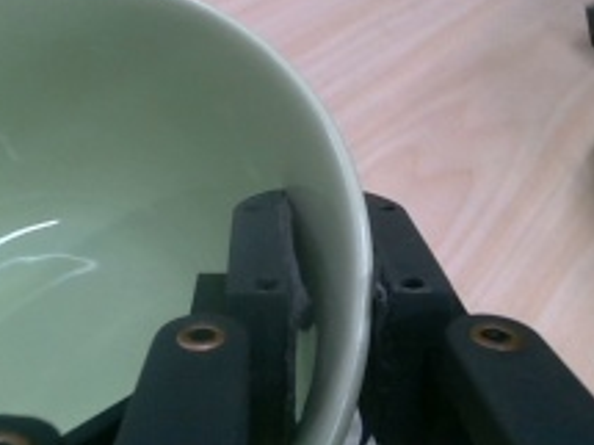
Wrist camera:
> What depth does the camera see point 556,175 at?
24 centimetres
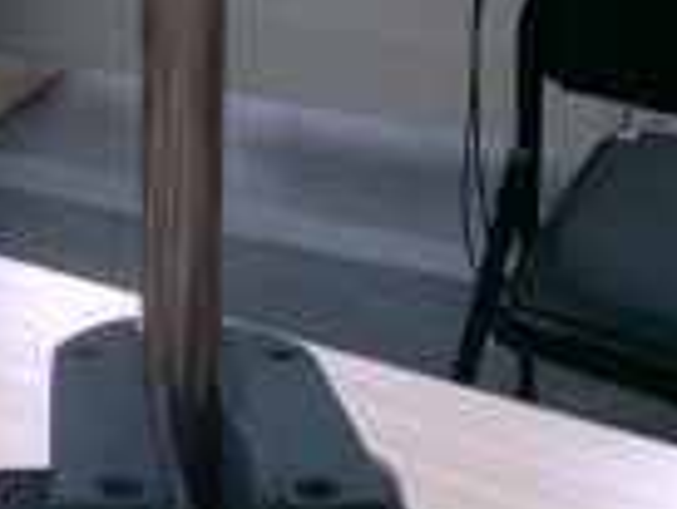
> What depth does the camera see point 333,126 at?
208 centimetres
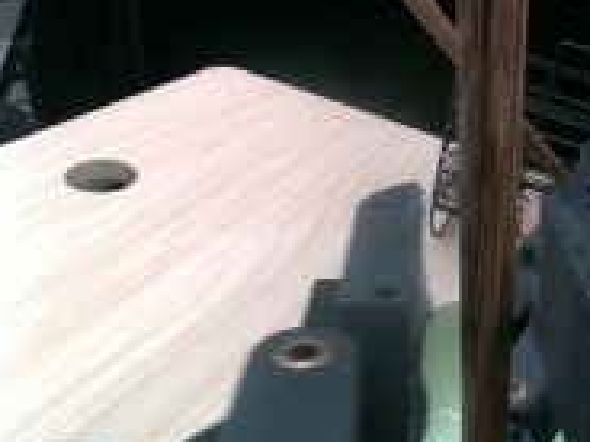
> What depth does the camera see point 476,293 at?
8 centimetres
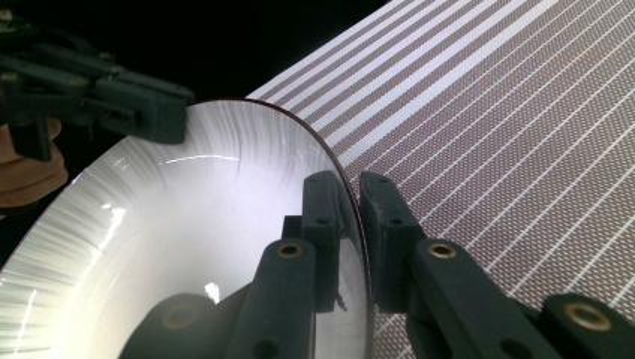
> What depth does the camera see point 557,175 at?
16 centimetres
